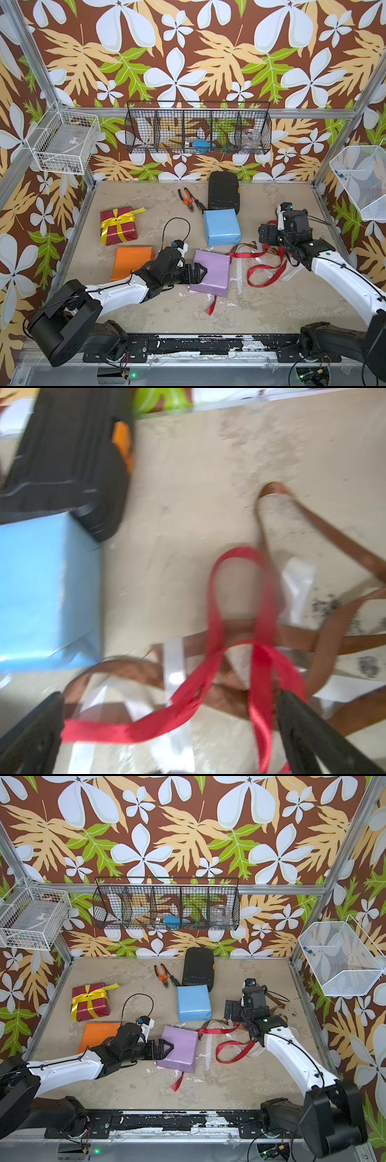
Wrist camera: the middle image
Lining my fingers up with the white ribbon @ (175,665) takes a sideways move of 0.4cm to the right.
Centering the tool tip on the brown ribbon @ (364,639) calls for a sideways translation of 19.0cm to the right.
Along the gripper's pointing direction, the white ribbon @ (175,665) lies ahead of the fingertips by 10.8cm.
